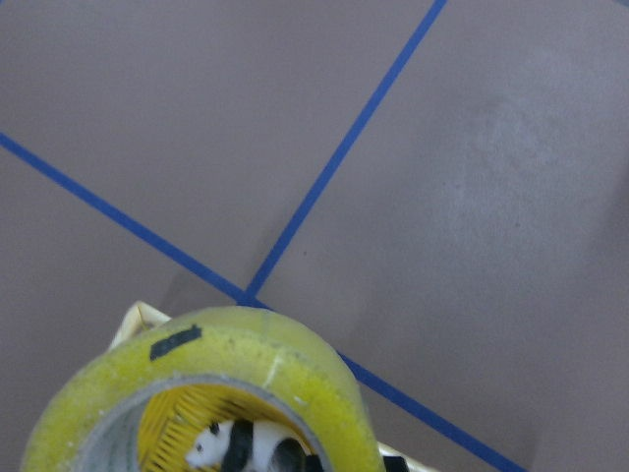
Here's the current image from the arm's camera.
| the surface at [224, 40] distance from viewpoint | 43.1 cm |
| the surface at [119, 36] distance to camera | 44.1 cm |
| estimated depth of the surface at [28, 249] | 39.0 cm |
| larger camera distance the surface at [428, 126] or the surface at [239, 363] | the surface at [428, 126] |
